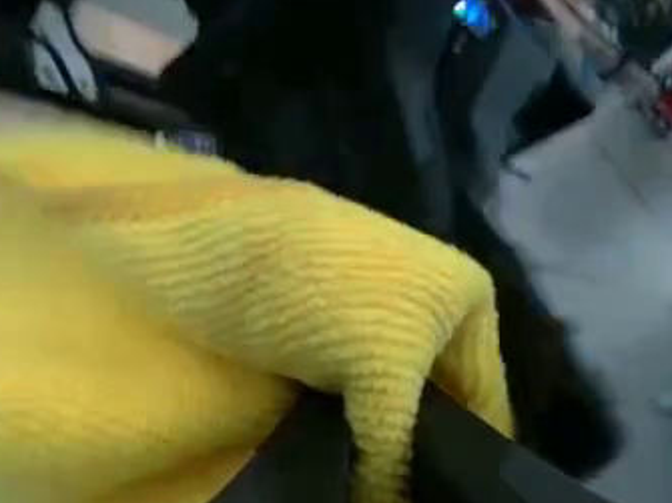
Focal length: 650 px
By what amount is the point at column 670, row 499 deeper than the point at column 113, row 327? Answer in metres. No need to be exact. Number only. 2.04
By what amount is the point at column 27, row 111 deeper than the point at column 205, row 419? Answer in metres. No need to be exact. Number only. 0.42
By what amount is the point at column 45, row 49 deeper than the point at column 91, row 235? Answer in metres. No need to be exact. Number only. 0.43
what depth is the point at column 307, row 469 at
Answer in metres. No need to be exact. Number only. 0.07
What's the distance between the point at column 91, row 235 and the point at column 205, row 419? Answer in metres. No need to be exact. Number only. 0.03
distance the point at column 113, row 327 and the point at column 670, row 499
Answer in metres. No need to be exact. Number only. 2.47
